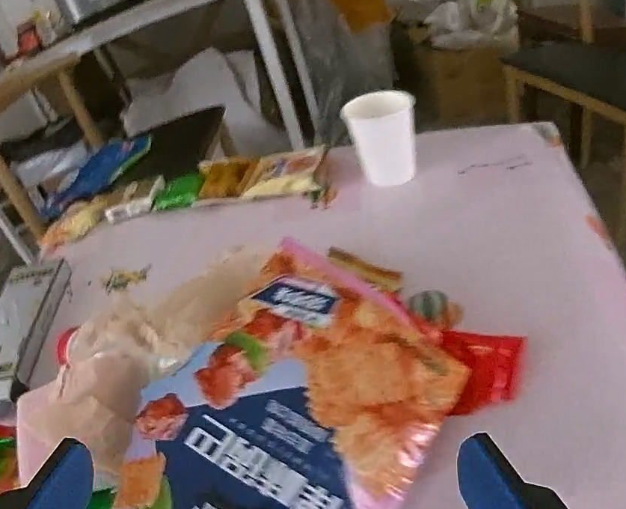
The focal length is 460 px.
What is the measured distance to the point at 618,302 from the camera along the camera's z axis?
29.7 cm

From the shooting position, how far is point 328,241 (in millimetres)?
428

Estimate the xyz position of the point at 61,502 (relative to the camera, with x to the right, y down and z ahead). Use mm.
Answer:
(-55, 53, 79)

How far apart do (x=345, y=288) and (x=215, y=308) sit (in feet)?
0.268

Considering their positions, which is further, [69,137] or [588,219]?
[69,137]

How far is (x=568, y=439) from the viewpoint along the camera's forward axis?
22.8cm

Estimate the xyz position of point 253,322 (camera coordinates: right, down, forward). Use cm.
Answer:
(-3.3, 3.7, 25.1)

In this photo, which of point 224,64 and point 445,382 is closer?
point 445,382

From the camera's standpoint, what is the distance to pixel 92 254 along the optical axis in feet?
1.748

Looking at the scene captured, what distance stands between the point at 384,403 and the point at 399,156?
296 millimetres

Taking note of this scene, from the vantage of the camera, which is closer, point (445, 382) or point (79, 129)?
point (445, 382)

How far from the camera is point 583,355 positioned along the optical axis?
0.886 feet

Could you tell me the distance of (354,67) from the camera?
1.683 m

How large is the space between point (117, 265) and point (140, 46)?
74.06 inches

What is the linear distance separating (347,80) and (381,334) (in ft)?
5.193

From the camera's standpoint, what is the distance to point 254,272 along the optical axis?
313 millimetres

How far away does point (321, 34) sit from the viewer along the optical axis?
1.574 meters

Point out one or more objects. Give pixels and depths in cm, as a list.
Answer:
- pink table [602, 365]: 25.9 cm
- white paper cup [381, 137]: 44.6 cm
